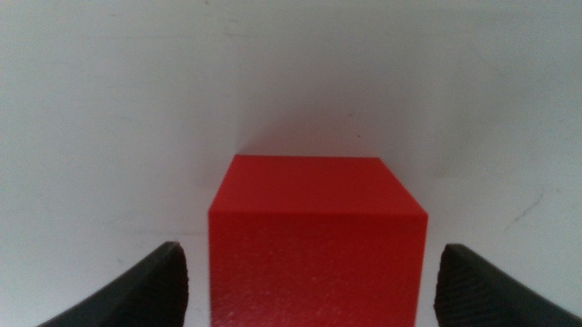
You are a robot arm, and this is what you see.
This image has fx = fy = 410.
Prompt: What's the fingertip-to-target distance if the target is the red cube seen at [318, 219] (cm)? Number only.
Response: 3.7

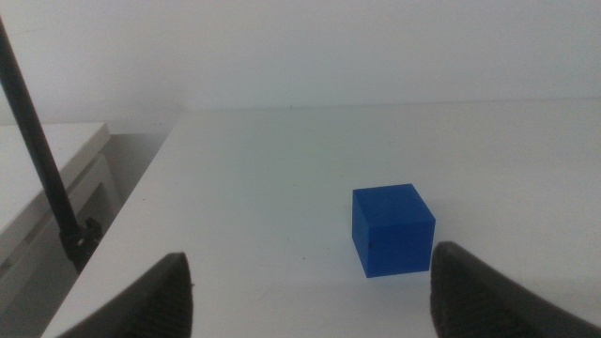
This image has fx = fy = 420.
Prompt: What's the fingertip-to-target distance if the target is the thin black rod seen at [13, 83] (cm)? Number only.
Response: 40.7

